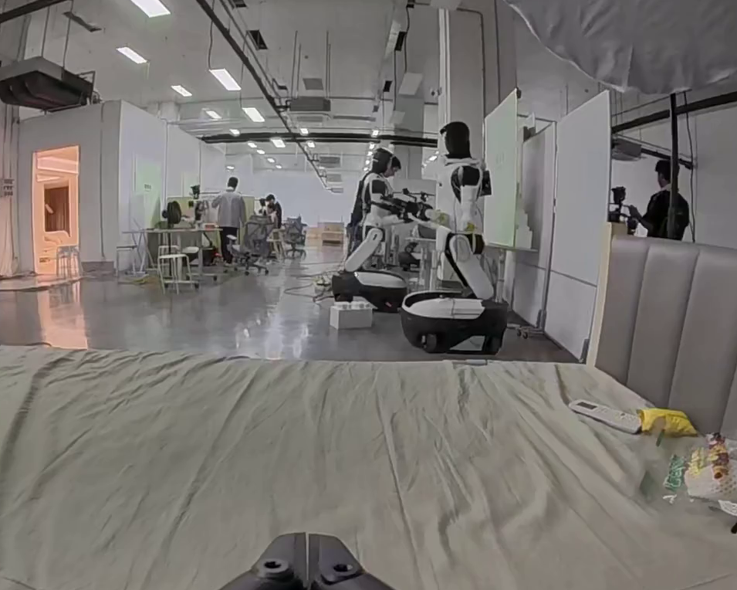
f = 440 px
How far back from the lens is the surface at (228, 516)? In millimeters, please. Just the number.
430
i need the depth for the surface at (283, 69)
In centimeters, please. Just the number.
751.4
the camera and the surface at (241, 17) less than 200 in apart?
No.
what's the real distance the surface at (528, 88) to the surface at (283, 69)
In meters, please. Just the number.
4.330
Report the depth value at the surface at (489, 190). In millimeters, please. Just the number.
2873
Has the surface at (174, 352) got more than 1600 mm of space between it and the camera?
No.
